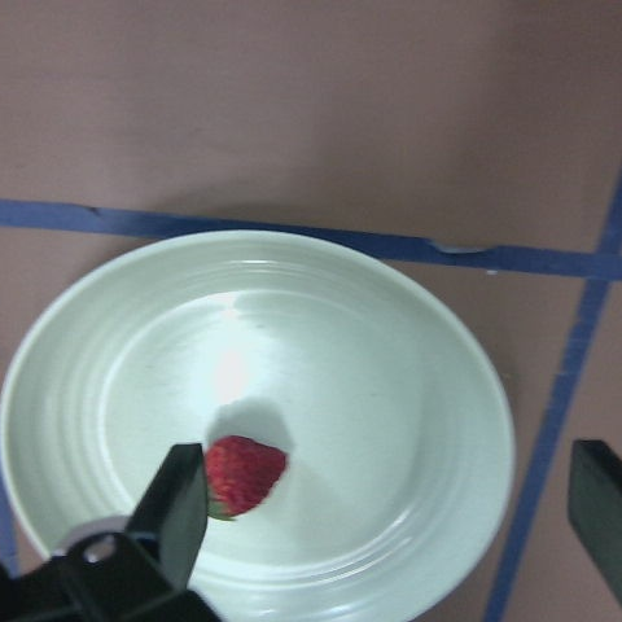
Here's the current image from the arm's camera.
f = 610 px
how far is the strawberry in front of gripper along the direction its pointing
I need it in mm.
73 millimetres
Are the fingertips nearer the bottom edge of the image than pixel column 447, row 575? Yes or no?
no
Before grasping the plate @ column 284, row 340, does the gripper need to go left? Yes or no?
yes
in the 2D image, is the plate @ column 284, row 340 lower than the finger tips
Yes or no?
no
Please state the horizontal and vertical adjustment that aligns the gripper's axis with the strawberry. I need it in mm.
left: 52 millimetres, down: 40 millimetres
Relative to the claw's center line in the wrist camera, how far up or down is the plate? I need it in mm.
up: 11 millimetres
